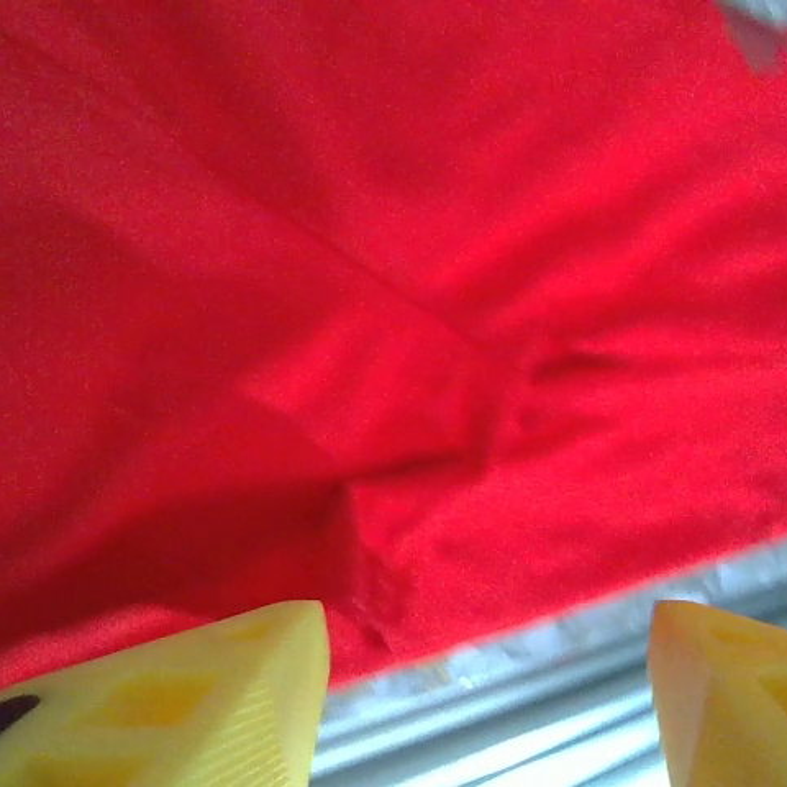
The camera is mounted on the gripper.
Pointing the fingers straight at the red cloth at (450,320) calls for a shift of 1.2cm to the left and 0.6cm up.
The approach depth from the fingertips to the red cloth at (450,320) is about 12.2cm.
